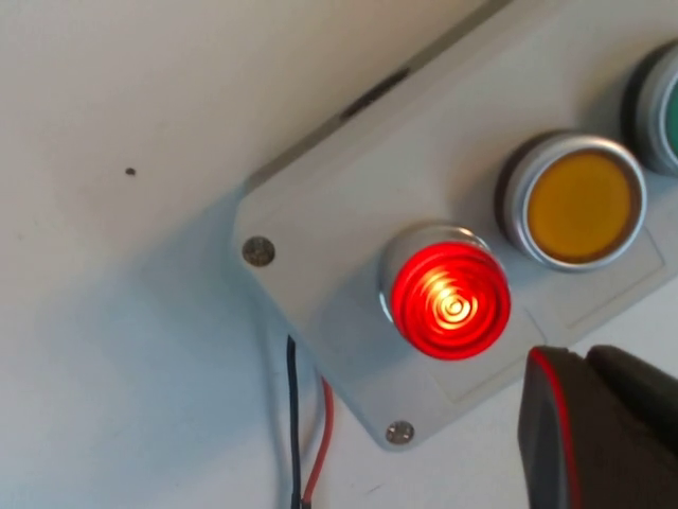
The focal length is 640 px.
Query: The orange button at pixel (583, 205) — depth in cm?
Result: 13.2
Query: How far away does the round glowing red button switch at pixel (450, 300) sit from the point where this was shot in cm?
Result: 13.0
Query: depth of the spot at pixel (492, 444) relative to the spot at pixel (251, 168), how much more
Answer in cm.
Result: 3.3
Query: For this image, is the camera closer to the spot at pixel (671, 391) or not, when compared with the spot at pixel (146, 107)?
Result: Yep.
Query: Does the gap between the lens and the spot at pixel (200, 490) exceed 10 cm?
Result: Yep.
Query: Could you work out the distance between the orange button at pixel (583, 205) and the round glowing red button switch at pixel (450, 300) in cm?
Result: 3.3
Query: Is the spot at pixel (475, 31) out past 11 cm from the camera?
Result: Yep.
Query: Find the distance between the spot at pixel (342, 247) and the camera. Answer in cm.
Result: 14.0
